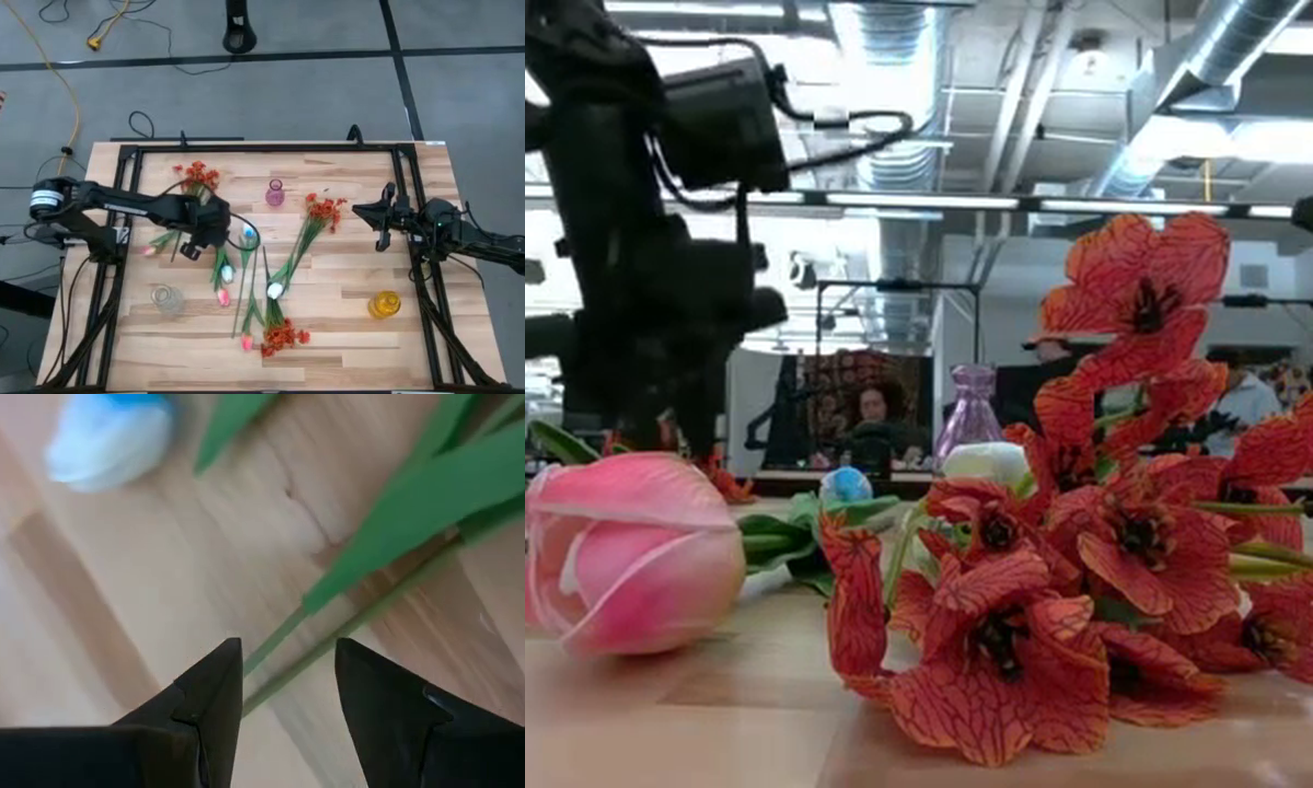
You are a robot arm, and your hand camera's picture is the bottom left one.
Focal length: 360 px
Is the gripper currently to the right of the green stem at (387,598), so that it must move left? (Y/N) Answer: N
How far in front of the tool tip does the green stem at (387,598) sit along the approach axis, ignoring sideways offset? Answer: 20 millimetres
